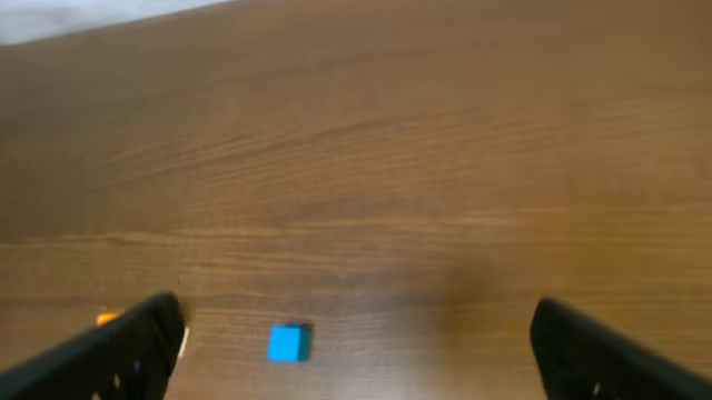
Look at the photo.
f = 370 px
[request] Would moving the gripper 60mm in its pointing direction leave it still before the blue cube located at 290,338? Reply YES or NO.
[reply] YES.
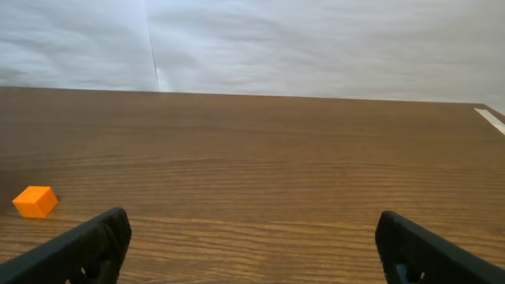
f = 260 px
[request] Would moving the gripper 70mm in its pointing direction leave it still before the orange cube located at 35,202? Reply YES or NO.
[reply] YES.
